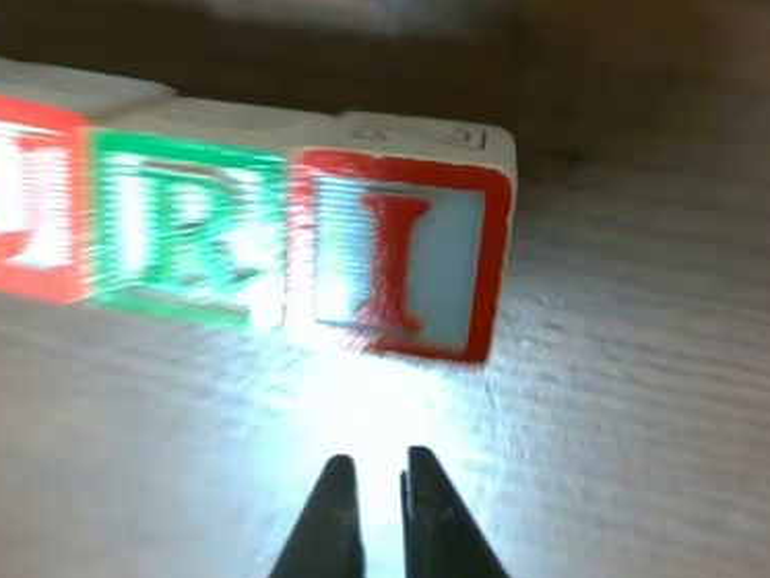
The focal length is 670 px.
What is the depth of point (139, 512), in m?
0.16
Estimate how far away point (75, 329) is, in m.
0.14
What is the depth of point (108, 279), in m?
0.10
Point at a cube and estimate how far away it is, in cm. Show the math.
Location: (403, 182)
Edge pixels: (291, 221), (506, 247)
Apparent span = sqrt((506 - 291)**2 + (247 - 221)**2) = 217 px
True span ~ 2.9 cm
Depth = focal length * true span / apparent span = 670 * 2.9 / 217 = 9.0 cm
